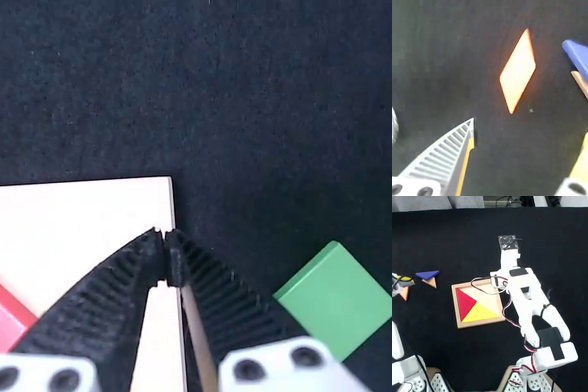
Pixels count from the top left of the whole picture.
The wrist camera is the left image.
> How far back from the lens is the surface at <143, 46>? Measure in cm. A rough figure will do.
15
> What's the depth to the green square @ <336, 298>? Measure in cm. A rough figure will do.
15
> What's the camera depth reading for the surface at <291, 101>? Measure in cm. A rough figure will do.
15
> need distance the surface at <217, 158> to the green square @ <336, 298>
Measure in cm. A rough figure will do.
7
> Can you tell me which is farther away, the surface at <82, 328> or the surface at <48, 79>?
surface at <48, 79>
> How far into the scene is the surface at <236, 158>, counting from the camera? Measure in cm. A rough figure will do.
15
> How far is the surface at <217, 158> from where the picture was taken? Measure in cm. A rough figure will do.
15
